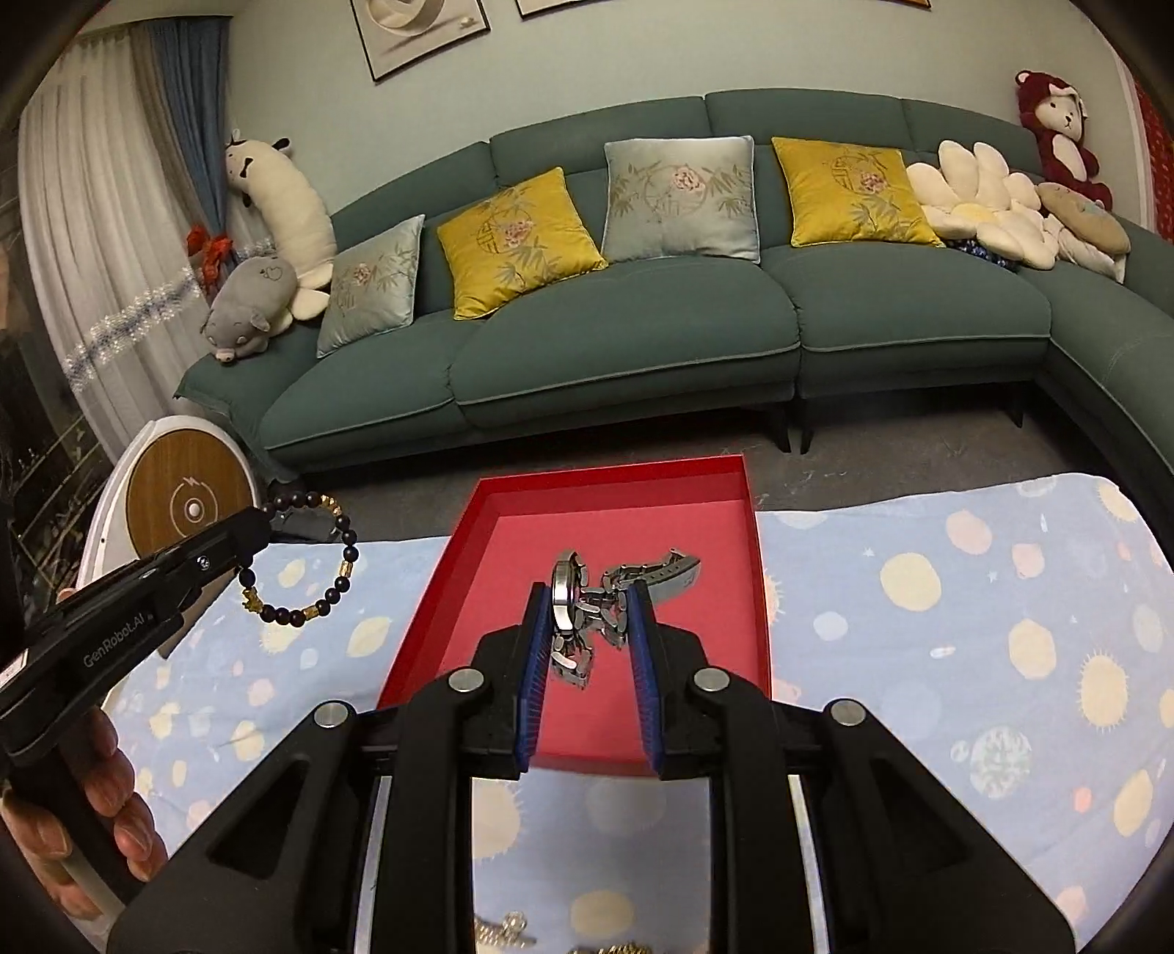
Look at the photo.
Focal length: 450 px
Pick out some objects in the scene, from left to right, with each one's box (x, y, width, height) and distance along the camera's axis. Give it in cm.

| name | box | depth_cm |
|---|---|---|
| green sofa | [178, 89, 996, 392] | 79.8 |
| gray plush toy | [200, 255, 99, 109] | 100.7 |
| white long plush toy | [226, 138, 111, 183] | 131.4 |
| light gray embroidered pillow | [317, 215, 108, 143] | 117.6 |
| red box | [379, 456, 391, 319] | 41.7 |
| yellow pillow | [437, 167, 170, 153] | 107.3 |
| light gray embroidered pillow | [602, 136, 158, 127] | 96.2 |
| yellow pillow | [772, 138, 171, 109] | 84.9 |

